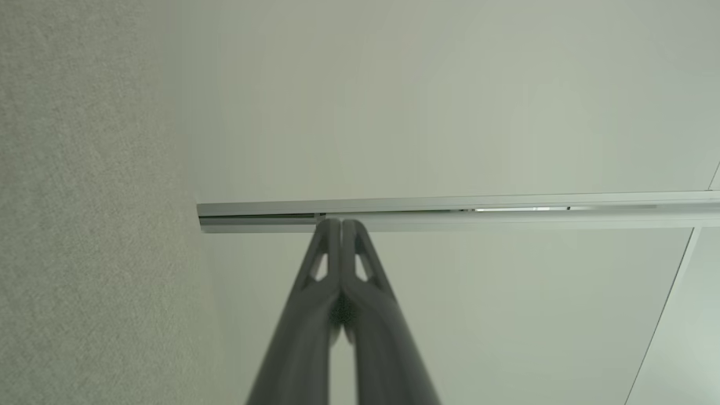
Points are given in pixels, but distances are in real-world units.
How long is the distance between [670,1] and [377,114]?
0.519m

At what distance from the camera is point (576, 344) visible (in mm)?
900

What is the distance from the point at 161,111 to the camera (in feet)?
1.093

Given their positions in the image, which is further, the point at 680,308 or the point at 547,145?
the point at 680,308

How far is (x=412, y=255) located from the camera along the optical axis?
80.8cm

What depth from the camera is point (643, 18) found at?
2.088 ft

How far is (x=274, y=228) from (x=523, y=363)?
2.223 ft

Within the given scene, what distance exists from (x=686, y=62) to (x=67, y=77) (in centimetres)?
89.7

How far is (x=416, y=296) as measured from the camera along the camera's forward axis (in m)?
0.846

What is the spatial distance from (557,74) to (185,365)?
70.2 centimetres

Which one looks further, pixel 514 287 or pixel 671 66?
pixel 514 287

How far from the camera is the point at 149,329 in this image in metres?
0.285

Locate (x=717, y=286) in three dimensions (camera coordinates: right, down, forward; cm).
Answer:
(75.8, 17.9, 80.2)

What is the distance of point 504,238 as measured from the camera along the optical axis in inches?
31.84

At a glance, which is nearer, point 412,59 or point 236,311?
point 412,59

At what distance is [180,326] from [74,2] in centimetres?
26.2

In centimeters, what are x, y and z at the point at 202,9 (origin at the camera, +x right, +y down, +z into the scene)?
(-24.5, -30.2, 58.8)

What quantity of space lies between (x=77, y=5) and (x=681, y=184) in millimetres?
996

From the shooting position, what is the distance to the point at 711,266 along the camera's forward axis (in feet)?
2.569

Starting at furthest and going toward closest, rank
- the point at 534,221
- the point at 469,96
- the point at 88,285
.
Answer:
the point at 534,221
the point at 469,96
the point at 88,285

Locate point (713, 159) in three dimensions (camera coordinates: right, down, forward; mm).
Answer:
(674, -82, 724)

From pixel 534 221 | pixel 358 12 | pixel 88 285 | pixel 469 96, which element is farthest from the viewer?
pixel 534 221

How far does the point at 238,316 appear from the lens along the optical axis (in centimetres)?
84.2
